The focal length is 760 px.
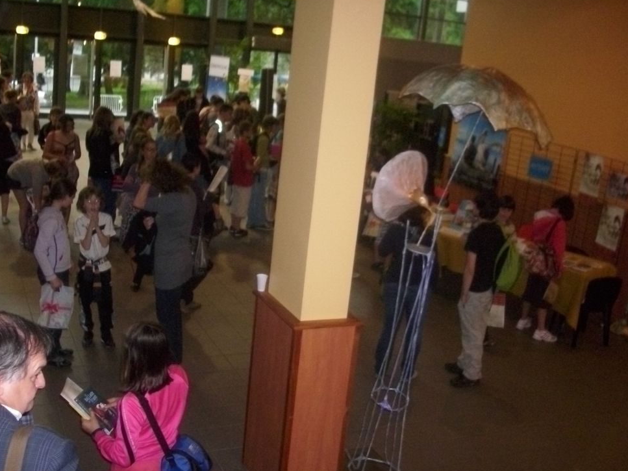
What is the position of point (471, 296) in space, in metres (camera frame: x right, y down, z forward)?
(1.28, 0.49, 6.14)

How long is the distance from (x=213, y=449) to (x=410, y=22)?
59.8 ft

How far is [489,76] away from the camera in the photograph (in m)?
4.72

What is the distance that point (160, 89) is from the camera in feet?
72.9

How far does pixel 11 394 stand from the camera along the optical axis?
2020 mm

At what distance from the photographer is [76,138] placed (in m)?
9.78

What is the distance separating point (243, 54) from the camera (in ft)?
66.6

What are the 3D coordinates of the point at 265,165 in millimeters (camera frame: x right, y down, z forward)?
(-714, -1018, 11135)

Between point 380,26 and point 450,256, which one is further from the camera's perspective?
point 450,256

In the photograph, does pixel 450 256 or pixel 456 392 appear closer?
pixel 456 392

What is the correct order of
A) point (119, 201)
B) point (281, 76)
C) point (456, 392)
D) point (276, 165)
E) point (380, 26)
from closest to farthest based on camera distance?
point (380, 26) < point (456, 392) < point (119, 201) < point (276, 165) < point (281, 76)

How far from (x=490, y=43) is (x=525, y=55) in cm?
93

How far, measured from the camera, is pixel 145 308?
24.6ft

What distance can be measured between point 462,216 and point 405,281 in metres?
3.19

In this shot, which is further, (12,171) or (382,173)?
(12,171)

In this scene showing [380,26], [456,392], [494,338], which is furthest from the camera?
[494,338]

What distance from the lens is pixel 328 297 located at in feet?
13.6

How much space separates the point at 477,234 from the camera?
6.00 meters

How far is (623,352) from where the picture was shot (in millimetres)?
7703

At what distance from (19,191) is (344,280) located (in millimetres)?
6287

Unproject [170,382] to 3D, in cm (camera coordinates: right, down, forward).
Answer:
(-62, 63, 328)

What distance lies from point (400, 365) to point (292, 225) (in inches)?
107

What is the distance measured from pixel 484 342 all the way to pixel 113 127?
5573 mm
